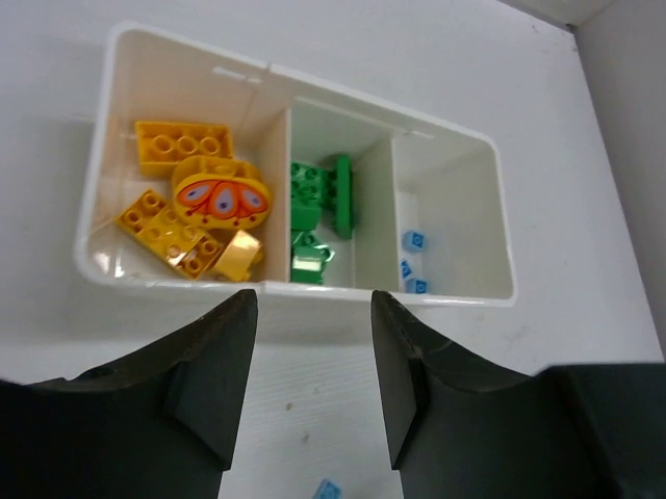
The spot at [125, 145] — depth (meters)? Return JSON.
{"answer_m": 0.271}
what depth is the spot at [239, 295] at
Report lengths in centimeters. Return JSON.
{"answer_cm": 13.5}
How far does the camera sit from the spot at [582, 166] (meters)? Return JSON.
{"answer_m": 0.581}
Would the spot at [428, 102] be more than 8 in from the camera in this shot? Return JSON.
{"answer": true}
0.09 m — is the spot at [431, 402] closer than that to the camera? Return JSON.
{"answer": true}
